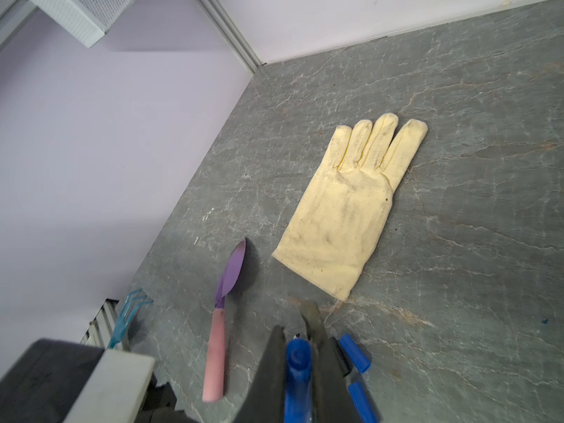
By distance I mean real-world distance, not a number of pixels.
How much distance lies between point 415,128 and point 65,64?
646mm

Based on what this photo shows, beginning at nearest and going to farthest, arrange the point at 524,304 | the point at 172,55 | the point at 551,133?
the point at 524,304, the point at 551,133, the point at 172,55

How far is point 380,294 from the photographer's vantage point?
0.836ft

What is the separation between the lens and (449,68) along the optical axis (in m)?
0.314

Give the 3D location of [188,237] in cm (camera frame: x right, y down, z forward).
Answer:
(-20.1, 5.2, 53.1)

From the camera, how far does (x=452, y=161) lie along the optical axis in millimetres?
264

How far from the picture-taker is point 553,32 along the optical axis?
25.1cm

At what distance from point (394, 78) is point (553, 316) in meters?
0.338

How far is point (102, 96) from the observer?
0.527 m

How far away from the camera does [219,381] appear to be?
0.319 metres

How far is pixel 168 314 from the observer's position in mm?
461

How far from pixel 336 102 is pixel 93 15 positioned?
0.411m

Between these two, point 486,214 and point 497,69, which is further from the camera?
point 497,69

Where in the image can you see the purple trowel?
[228, 278]

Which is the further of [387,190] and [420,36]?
[420,36]

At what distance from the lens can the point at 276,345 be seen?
8.1 cm

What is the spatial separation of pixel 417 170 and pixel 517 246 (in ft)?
0.394

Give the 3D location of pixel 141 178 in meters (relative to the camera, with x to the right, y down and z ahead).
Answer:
(-0.343, -0.076, 0.605)
